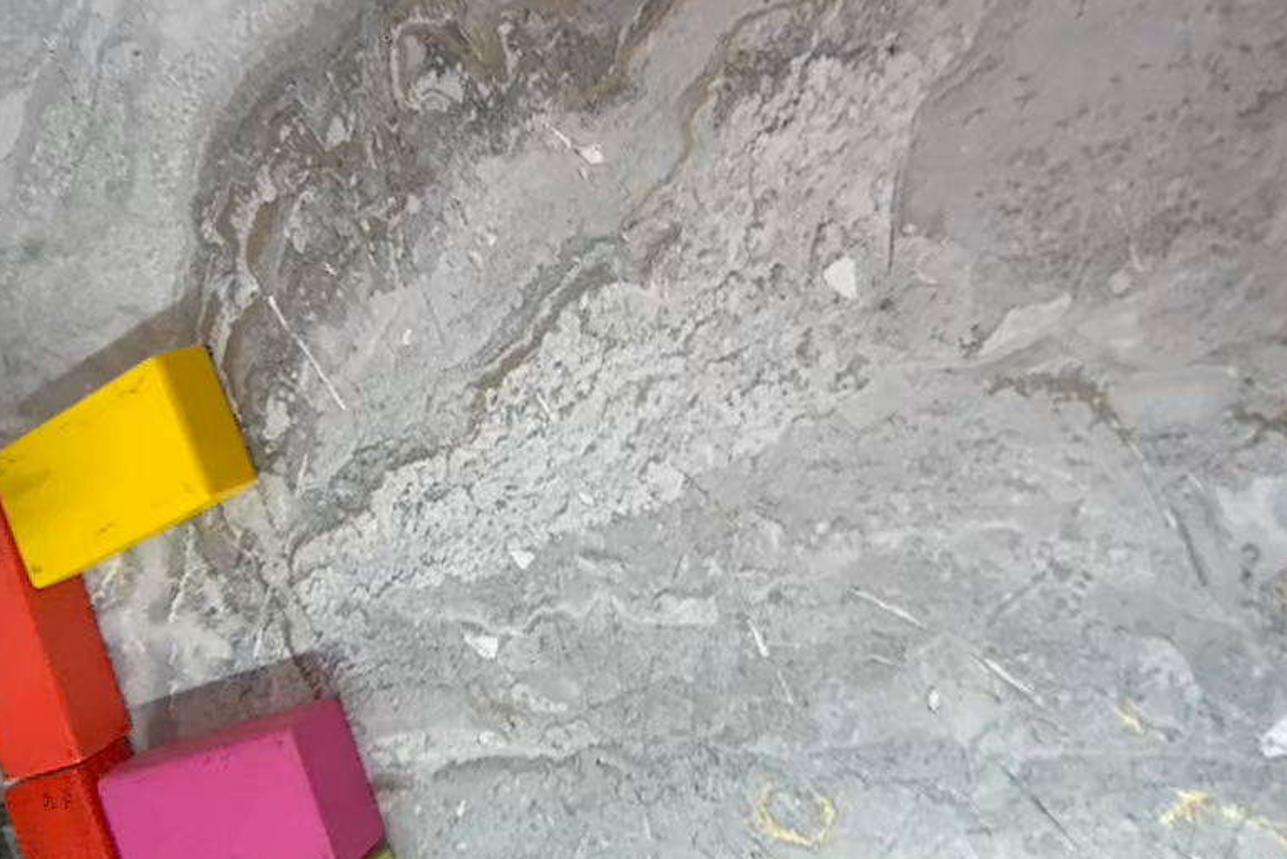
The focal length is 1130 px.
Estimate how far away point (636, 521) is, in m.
0.198
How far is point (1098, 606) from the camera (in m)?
0.167
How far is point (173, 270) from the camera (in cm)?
23.5
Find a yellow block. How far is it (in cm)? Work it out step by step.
Location: (101, 478)
Opposite edges: (85, 399), (154, 535)
Size in pixels = √((154 - 85)² + (535 - 399)²) = 153 px
Actual size ≈ 3.0 cm
Distance = focal length × actual size / size in pixels = 1130 × 3.0 / 153 = 22.2 cm
